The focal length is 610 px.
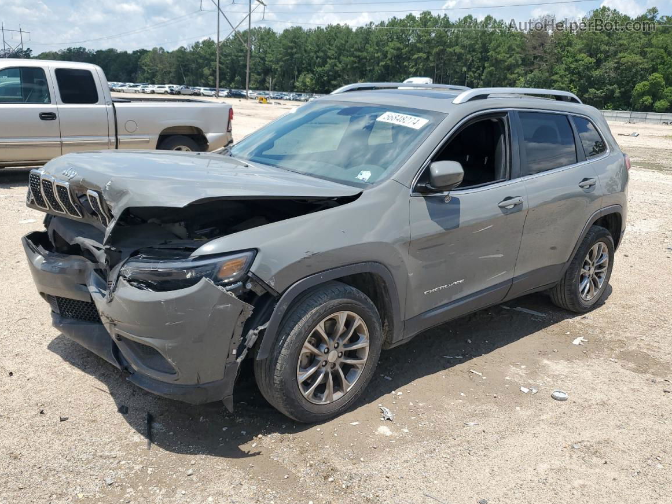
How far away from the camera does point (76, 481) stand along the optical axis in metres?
3.01

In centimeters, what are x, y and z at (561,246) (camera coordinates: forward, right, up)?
(511, 187, 4)

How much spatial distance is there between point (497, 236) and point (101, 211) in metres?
2.66

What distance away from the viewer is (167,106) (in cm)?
1055

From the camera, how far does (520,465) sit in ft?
11.2

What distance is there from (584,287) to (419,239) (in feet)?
8.59

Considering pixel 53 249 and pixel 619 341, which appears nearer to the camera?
pixel 53 249

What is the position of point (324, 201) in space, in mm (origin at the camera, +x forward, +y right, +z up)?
(3576, -68, 294)

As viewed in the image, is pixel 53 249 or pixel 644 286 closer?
pixel 53 249

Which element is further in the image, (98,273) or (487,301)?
(487,301)

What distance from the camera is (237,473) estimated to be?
125 inches

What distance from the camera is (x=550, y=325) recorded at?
558 centimetres

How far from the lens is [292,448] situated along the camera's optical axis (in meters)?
3.41

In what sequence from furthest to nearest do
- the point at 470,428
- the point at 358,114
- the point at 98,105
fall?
1. the point at 98,105
2. the point at 358,114
3. the point at 470,428

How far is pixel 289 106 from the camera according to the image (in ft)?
208

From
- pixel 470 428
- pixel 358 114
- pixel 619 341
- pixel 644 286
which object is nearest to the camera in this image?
pixel 470 428

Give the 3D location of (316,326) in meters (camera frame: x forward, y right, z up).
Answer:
(3.41, -0.11, -0.42)

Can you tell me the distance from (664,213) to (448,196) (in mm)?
8328

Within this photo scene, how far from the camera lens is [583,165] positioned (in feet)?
17.3

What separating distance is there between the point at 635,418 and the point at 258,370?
2522mm

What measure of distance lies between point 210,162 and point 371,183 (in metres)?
1.11

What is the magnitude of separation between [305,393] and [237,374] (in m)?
0.47

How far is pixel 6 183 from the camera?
10390 millimetres
